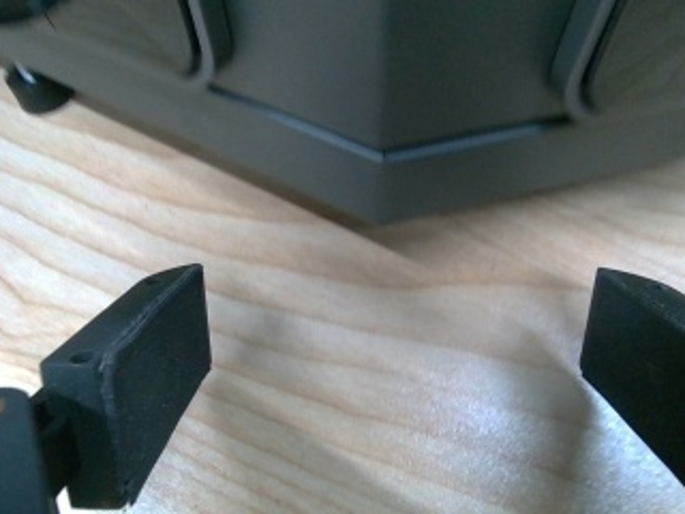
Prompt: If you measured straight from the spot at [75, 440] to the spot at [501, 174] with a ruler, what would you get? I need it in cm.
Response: Best guess: 8.5 centimeters.

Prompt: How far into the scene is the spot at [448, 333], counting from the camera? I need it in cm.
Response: The spot at [448, 333] sits about 10.8 centimeters away.

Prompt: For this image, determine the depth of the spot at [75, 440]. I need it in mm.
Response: 60 millimeters or so.

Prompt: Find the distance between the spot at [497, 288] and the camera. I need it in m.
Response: Close to 0.113 meters.

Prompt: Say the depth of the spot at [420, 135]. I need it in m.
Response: That's 0.080 meters.

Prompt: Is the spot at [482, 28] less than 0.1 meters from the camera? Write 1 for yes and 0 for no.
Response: 1

